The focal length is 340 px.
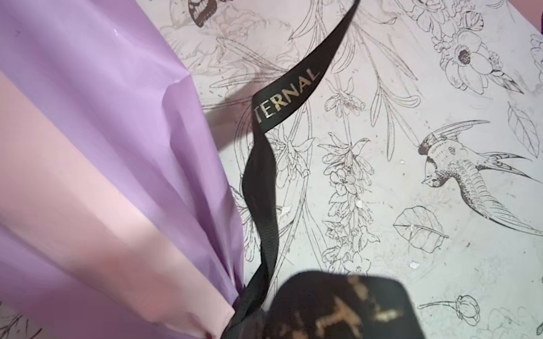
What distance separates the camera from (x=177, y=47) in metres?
0.240

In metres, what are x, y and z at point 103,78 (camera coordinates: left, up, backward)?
(0.074, 0.038, -0.148)

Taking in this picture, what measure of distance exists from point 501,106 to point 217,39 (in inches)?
11.95

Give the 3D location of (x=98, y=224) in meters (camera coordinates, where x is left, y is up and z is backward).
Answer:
(0.060, -0.017, -0.118)

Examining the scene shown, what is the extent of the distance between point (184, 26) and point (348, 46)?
0.148 m

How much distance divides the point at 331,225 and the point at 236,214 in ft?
0.291

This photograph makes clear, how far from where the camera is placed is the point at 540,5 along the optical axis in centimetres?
48.9

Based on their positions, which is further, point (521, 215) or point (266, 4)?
point (521, 215)

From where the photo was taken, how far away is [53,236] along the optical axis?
0.121 metres

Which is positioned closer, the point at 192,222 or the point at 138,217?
the point at 138,217

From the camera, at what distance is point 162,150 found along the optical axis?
0.168m

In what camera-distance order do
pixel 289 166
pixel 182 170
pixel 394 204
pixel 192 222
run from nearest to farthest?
1. pixel 192 222
2. pixel 182 170
3. pixel 289 166
4. pixel 394 204

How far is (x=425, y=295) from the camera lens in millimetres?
247

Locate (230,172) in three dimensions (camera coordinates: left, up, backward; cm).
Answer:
(2.8, -0.1, -22.3)

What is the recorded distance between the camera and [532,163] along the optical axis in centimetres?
34.7

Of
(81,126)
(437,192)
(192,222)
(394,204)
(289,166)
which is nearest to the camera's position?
(81,126)

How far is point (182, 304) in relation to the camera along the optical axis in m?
0.134

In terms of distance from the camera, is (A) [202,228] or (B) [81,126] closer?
(B) [81,126]

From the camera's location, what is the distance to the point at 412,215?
0.268 meters

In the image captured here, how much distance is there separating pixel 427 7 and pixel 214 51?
0.876 ft

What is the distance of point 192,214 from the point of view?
0.160 meters

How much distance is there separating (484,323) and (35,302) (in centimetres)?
27.9

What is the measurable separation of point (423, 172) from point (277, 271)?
0.503ft
